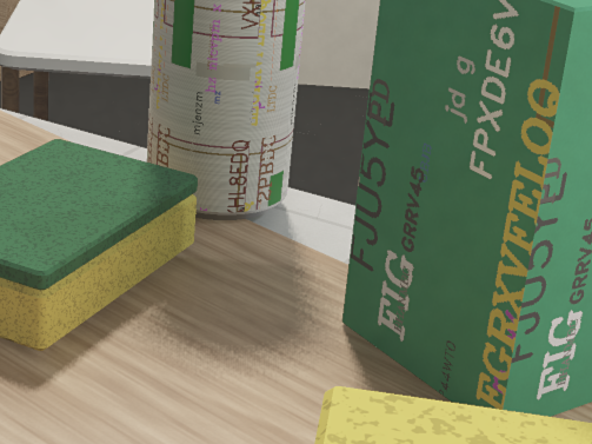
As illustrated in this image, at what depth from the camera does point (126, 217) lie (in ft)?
1.29

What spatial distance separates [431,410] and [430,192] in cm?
8.6

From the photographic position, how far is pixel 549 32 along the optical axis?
0.31 m

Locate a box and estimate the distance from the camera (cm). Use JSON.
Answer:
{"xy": [531, 165], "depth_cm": 32.1}

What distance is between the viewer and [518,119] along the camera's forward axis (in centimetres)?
32.2

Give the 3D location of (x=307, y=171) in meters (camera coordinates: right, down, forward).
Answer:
(0.026, -0.114, 2.885)

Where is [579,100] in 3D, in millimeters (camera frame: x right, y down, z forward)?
(69, -30, 314)

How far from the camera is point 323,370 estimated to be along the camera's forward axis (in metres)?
0.37

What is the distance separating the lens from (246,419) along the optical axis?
34.5 centimetres

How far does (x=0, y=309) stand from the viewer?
366 millimetres

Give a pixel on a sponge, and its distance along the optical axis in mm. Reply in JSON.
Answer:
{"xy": [39, 240], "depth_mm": 373}

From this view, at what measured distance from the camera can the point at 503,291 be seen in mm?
337

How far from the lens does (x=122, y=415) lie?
342 millimetres
